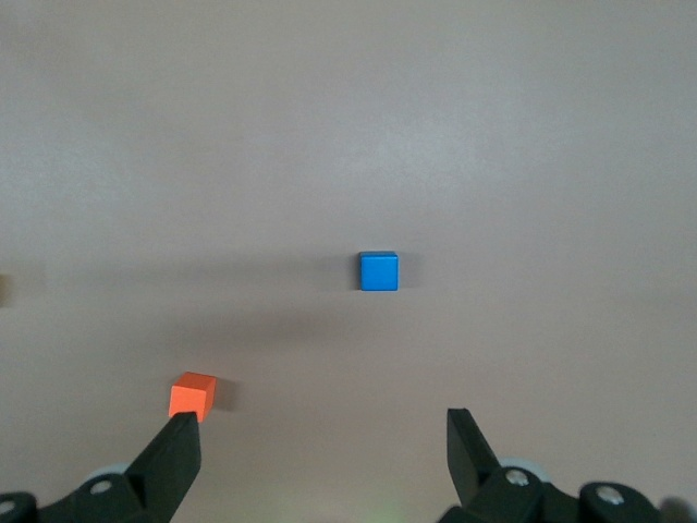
If columns are counted from the image's right edge, is the orange-red matte cube near (193, 393)'s column number minus the deep blue matte cube near (379, 271)'s positive or negative?
positive
Sliding a ruler held flat across the picture from its top edge downward, which of the deep blue matte cube near (379, 271) or the orange-red matte cube near (193, 393) does the ruler reach first?
the deep blue matte cube
